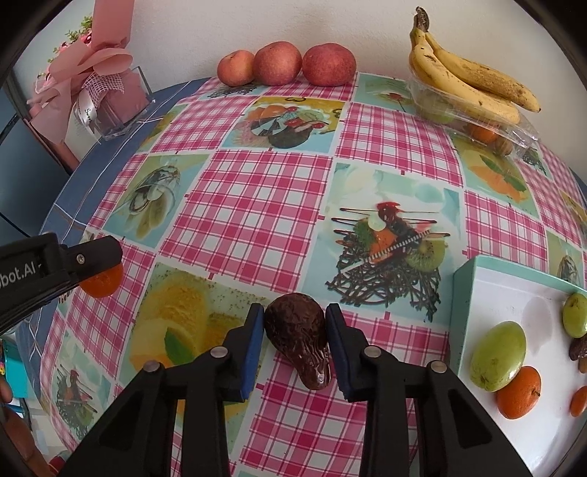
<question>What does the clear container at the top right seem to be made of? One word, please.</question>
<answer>Plastic</answer>
<question>The spot at pixel (208, 122) — depth (millimetres)? Just the number.</question>
<answer>240</answer>
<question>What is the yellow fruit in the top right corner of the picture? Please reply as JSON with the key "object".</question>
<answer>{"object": "bananas"}</answer>
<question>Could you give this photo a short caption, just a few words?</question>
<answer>Robot gripper over a fruit-patterned tablecloth</answer>
<question>Which is closest to the camera between the dark brown wrinkled avocado at (297, 338) and the spot at pixel (117, 184)?</question>
<answer>dark brown wrinkled avocado at (297, 338)</answer>
<question>Straight-line distance, the spot at pixel (313, 159) to the spot at pixel (117, 184) (millimetres)? Just the number.</question>
<answer>264</answer>
